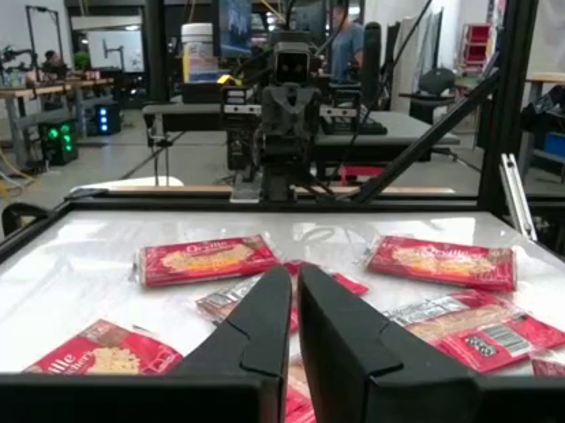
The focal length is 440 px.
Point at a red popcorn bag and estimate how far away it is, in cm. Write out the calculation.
Pixel: (472, 266)
Opposite edges: (371, 255), (514, 271)
Span in the image = √((514 - 371)² + (271 - 255)²) = 144 px
True span ≈ 16.0 cm
Depth = focal length × true span / span in the image = 440 × 16.0 / 144 = 48.9 cm
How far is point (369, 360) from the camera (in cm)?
6.2
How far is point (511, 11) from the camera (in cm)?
64.5
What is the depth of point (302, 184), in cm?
76.9
